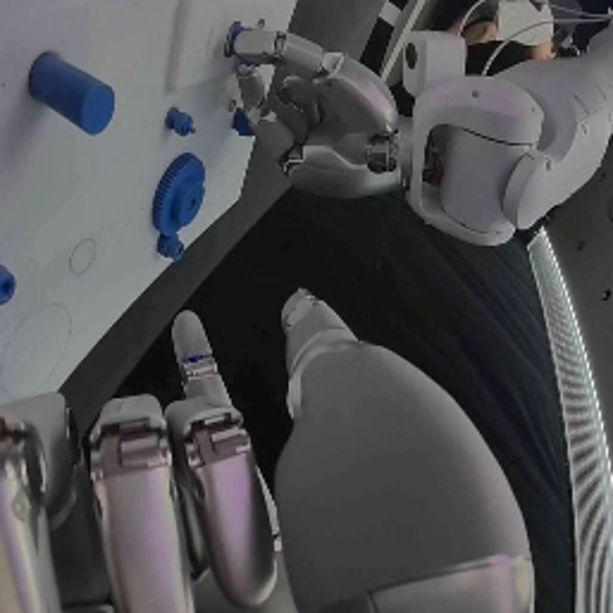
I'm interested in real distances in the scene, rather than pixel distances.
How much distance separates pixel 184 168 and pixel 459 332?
1.262 m

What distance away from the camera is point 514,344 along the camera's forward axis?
57.35 inches

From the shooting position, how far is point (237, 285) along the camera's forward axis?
2.964 ft

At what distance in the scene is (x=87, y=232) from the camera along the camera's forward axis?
18.1 centimetres

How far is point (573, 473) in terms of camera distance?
1154 mm

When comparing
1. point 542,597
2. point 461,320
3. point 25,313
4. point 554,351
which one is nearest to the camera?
point 25,313

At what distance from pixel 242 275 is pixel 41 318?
76.4cm

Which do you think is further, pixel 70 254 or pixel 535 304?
pixel 535 304

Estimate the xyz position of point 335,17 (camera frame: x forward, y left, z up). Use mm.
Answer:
(395, -43, 329)

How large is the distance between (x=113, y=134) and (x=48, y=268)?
76 mm

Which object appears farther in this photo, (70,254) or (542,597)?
(542,597)

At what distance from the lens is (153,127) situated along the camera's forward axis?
199 millimetres

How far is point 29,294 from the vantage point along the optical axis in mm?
149

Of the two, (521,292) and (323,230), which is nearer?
(323,230)

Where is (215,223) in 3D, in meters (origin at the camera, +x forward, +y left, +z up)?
(0.409, 0.118, 0.090)

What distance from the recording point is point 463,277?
5.014 ft

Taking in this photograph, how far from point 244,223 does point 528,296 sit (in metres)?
2.144

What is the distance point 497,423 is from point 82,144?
1349 millimetres

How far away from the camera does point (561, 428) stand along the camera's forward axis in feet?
4.344

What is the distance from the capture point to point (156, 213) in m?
0.246

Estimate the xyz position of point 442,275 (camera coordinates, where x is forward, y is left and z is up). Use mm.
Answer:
(1426, -630, 127)

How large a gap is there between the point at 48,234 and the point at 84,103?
0.306 ft

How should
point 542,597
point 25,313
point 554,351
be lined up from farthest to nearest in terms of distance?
point 554,351 → point 542,597 → point 25,313
